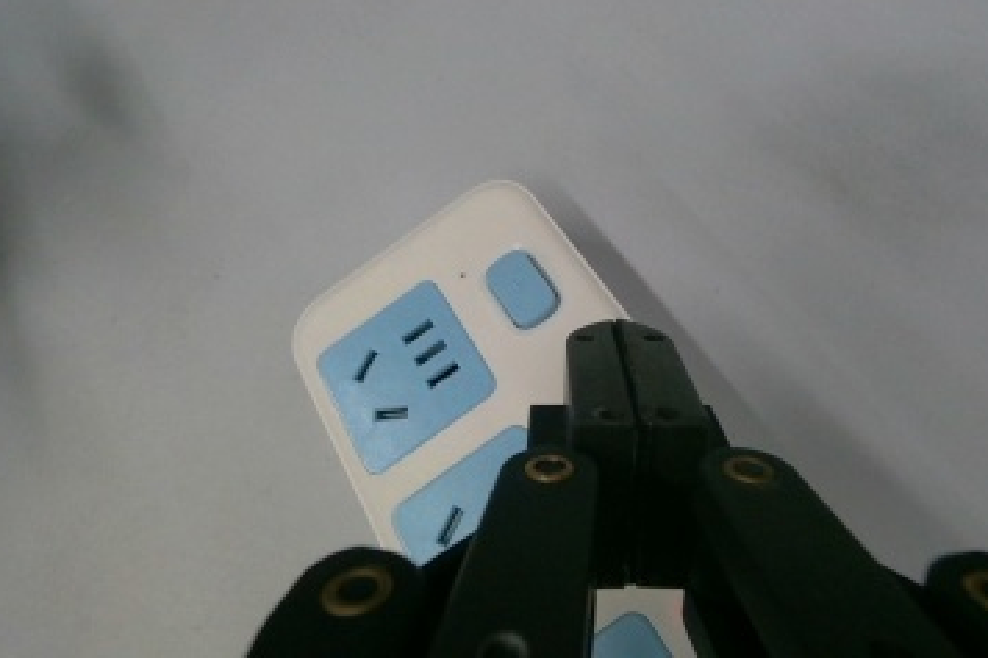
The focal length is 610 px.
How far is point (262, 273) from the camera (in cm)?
19.6
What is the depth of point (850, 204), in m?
0.156
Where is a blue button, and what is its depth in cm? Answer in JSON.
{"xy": [523, 287], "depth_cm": 13.6}
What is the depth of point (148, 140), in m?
0.232
